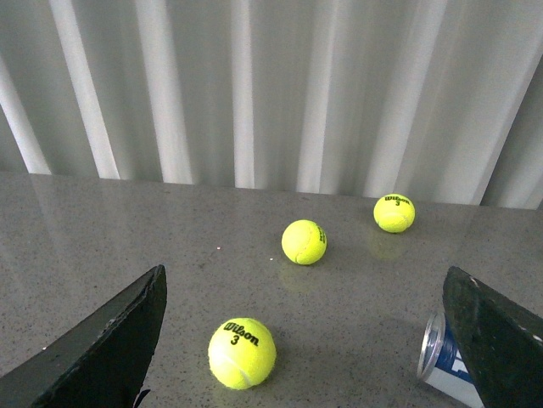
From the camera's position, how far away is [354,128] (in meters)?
0.657

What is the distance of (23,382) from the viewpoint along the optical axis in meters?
0.058

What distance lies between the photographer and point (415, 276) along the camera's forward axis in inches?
20.18

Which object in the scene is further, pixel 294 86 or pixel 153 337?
pixel 294 86

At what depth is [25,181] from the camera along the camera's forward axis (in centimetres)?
70.8

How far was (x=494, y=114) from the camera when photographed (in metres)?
0.609

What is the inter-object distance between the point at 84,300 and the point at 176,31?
444 millimetres

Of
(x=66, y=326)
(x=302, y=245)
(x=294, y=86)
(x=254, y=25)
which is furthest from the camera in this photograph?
(x=294, y=86)

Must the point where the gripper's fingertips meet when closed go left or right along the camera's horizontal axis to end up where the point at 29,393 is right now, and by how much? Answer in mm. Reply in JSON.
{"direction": "left", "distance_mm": 49}

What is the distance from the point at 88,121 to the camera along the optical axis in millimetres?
663

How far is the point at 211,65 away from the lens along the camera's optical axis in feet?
2.020

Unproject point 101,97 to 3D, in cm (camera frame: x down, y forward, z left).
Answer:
(-20.7, 62.6, 31.6)

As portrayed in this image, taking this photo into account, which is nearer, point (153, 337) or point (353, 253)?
point (153, 337)

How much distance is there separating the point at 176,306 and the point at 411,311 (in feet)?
1.027

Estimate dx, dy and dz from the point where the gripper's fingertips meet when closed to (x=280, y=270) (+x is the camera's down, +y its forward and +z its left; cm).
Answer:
(7.1, 40.8, -0.5)

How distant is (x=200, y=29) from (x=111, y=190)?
0.359m

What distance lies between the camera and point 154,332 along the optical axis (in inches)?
3.59

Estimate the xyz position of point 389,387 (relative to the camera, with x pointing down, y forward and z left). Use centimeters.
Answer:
(19.0, 35.9, -12.6)

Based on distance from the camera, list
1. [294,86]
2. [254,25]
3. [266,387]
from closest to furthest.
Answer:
[266,387]
[254,25]
[294,86]

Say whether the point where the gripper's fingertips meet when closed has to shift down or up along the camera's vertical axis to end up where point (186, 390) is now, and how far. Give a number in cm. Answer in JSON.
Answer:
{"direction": "down", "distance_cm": 16.5}

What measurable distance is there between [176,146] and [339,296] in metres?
0.436

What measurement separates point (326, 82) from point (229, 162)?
255 mm

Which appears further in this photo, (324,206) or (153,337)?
(324,206)

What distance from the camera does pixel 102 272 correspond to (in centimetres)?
48.5

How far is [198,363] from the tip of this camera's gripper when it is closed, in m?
0.321

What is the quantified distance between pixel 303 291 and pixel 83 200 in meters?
0.465

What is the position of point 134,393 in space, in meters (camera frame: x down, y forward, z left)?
(0.045, 0.082, 0.033)
